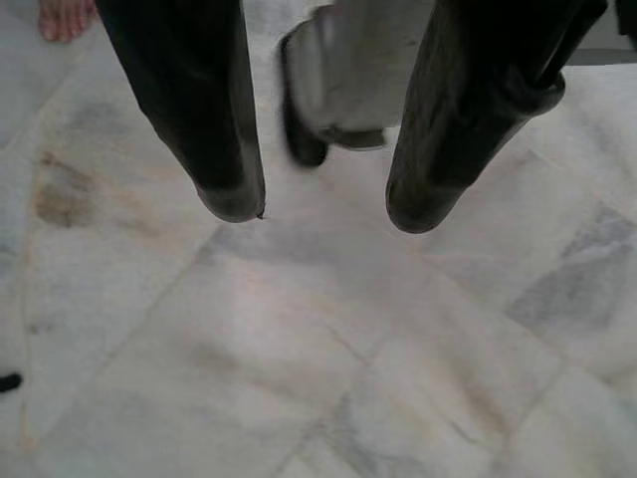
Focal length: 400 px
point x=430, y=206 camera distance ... 88 millimetres
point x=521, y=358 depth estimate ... 669 millimetres
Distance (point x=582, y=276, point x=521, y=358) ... 171 millimetres
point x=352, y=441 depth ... 658 millimetres
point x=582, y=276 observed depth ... 667 millimetres
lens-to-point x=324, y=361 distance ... 641 millimetres
